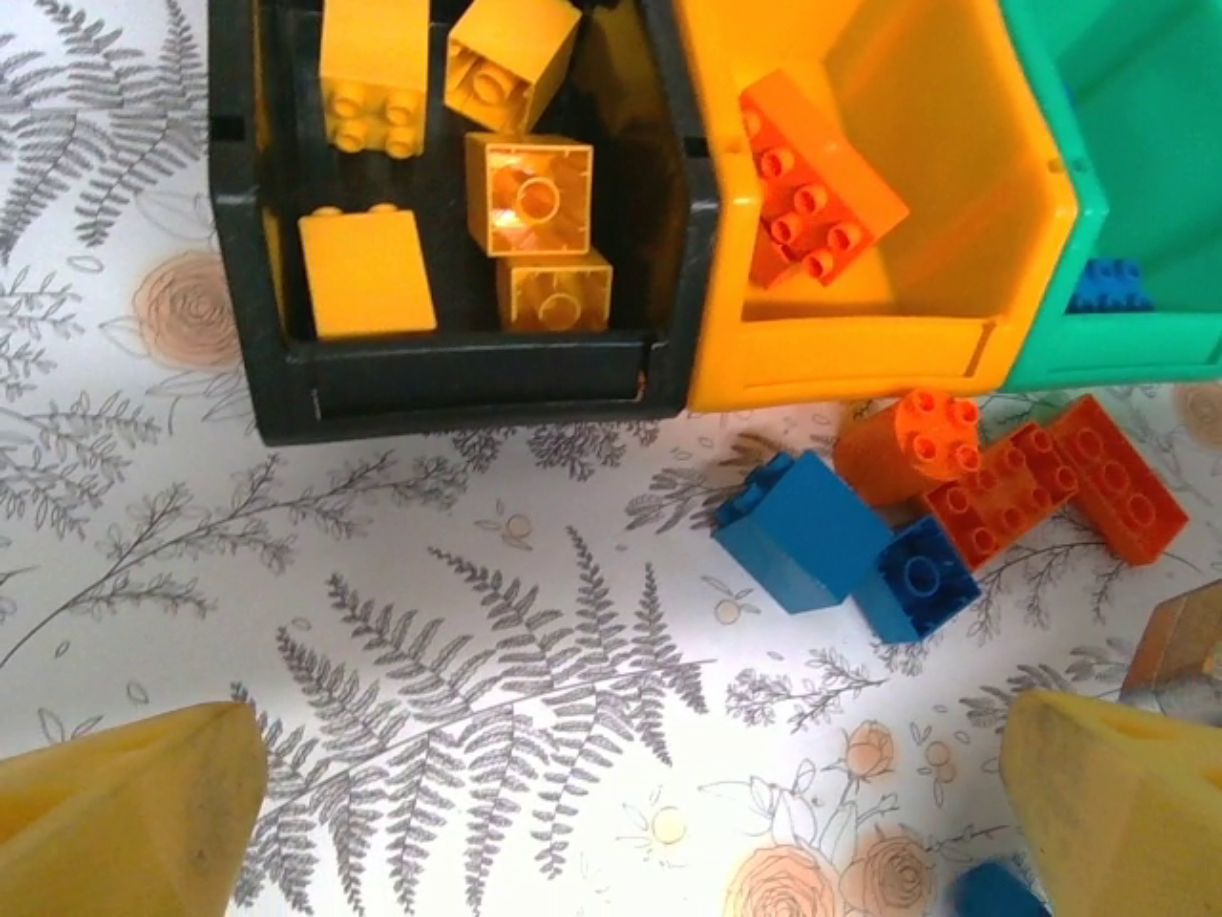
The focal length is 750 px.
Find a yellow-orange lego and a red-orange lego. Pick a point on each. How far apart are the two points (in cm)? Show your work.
Yellow-orange lego: pixel (367, 276), depth ~ 20.7 cm
Red-orange lego: pixel (1127, 501), depth ~ 28.8 cm
Difference across the image ~ 27.8 cm
Depth difference = 28.8 - 20.7 = 8.1 cm
Total distance = sqrt(difference across the image**2 + depth difference**2) = sqrt(27.8**2 + 8.1**2) = 29.0 cm
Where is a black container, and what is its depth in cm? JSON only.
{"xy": [468, 373], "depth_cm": 20.3}
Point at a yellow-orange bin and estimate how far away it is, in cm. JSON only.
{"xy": [919, 77], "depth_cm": 27.3}
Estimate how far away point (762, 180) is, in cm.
24.2
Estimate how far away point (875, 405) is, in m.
0.28
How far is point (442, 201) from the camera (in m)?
0.26
